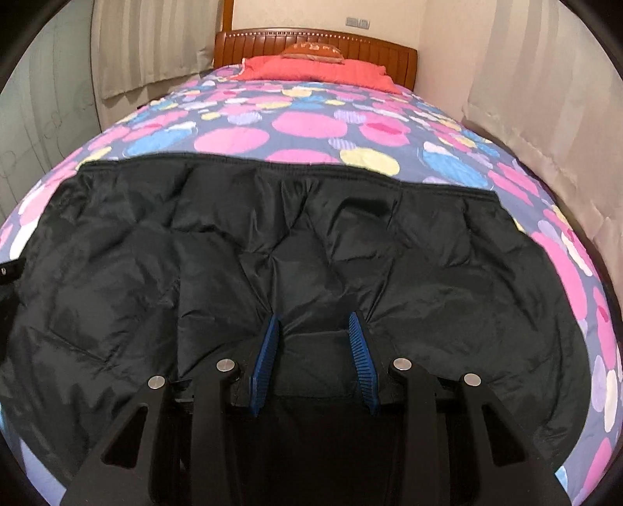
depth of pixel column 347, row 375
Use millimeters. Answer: 99 millimeters, roughly.
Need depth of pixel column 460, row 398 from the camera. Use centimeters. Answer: Close to 5.5 centimeters.
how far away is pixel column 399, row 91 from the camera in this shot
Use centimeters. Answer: Close to 100.1 centimeters.
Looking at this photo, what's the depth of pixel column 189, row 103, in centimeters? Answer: It's roughly 58.2 centimeters from the lens.
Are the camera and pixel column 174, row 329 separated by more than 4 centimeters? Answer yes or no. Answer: Yes
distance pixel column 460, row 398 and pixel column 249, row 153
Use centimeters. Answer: My estimate is 35.6 centimeters.
